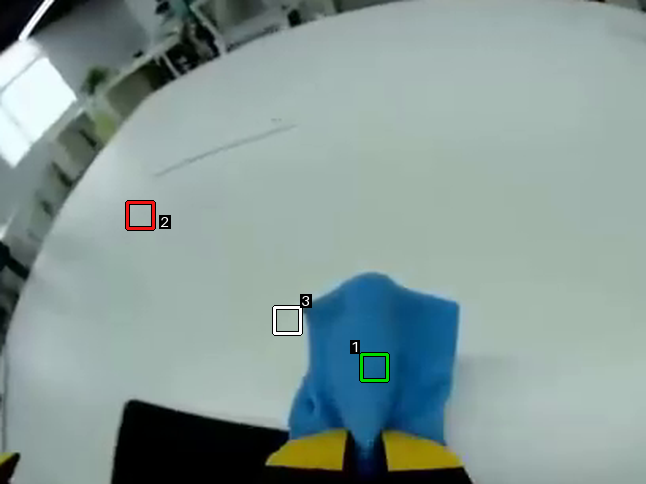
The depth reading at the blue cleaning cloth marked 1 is 103 mm.
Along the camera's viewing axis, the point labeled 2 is 460 mm out.
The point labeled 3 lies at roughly 254 mm from the camera.
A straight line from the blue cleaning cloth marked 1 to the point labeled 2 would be 473 mm long.
